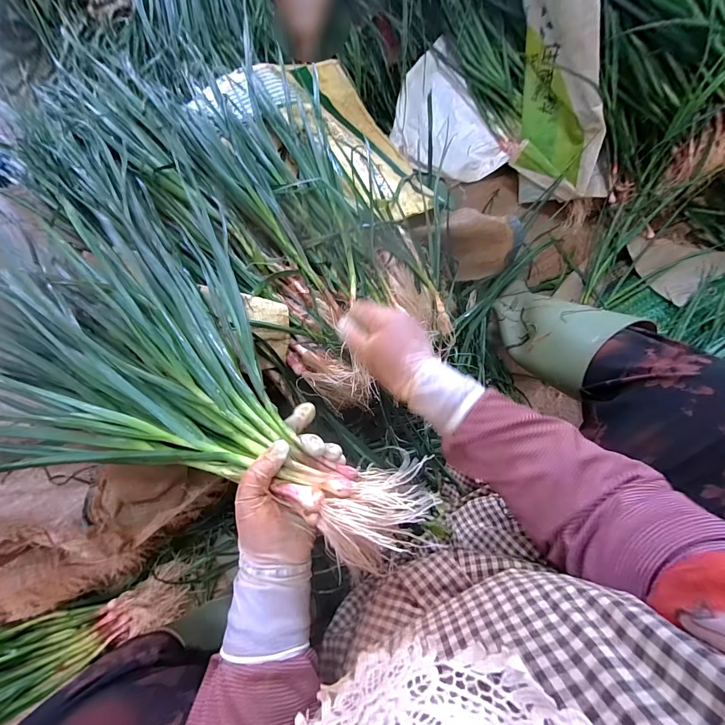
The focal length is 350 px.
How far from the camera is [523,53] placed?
0.683 metres

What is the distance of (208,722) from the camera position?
0.790ft

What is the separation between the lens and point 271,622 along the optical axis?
26.4 centimetres

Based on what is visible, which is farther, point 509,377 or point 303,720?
point 509,377

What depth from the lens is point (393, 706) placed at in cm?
17.3

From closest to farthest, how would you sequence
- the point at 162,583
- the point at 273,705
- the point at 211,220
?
the point at 273,705
the point at 211,220
the point at 162,583

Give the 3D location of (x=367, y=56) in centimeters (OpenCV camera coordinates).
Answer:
(1.1, -66.2, 75.7)

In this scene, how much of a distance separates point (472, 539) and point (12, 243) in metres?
0.653

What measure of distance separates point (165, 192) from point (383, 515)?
46.3 cm

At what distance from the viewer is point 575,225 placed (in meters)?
0.780

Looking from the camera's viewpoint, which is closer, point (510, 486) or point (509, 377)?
point (510, 486)

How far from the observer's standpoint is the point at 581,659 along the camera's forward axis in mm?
155

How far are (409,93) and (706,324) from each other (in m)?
0.774

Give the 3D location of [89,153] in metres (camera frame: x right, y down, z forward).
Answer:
(-0.346, -0.265, 0.444)

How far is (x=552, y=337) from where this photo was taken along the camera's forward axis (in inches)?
20.46

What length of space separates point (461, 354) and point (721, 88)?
0.595 m

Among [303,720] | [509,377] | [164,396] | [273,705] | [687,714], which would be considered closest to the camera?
[687,714]

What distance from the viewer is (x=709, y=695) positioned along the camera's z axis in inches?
4.91

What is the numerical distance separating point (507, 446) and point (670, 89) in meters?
0.711

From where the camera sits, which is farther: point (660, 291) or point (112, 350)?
point (660, 291)

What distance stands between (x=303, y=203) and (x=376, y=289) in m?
0.160

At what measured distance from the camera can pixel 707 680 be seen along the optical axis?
0.413 feet

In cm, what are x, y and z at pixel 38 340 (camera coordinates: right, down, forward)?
(-34.4, -2.3, 37.2)
